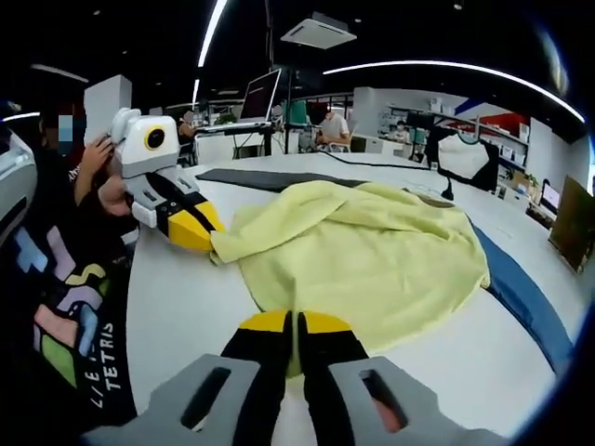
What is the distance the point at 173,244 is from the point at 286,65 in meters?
2.26

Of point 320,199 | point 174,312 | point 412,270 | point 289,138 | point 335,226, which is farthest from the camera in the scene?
point 289,138

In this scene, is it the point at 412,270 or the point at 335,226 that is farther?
the point at 335,226

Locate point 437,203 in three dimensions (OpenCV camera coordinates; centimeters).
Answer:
(25.6, -3.4, 28.6)

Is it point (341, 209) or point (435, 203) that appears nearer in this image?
point (341, 209)

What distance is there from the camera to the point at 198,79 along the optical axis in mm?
3943

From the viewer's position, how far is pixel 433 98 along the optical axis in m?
3.44

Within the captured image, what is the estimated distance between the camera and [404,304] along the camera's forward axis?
12.6 centimetres

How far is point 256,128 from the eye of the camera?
2.324 ft

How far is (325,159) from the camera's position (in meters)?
0.65

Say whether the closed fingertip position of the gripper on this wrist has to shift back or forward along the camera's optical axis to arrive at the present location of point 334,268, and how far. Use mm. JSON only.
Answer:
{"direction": "forward", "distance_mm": 37}

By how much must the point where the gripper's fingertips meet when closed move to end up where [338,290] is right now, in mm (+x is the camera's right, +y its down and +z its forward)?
(22, -3, 14)

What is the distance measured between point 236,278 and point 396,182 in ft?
1.51

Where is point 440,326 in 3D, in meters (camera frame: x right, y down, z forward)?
(0.108, 0.079, 0.101)

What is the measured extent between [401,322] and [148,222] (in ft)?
0.76

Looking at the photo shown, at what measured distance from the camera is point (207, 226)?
172 millimetres

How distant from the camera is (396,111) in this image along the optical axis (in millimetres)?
4694

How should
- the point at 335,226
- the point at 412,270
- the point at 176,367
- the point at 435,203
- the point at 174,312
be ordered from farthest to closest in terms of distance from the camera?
1. the point at 435,203
2. the point at 335,226
3. the point at 412,270
4. the point at 174,312
5. the point at 176,367

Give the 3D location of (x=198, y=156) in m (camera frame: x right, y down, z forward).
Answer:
(-1.008, -0.680, 1.773)

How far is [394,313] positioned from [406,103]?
6286mm

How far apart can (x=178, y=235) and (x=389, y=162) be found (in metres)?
0.84

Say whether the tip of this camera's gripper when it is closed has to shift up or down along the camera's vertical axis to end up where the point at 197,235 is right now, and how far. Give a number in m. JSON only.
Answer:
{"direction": "up", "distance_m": 0.044}

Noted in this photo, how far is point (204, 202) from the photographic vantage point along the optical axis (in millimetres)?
189

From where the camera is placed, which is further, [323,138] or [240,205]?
[323,138]

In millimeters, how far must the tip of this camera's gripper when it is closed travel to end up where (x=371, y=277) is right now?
60

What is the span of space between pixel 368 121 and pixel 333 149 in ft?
15.08

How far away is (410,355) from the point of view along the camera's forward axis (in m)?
0.09
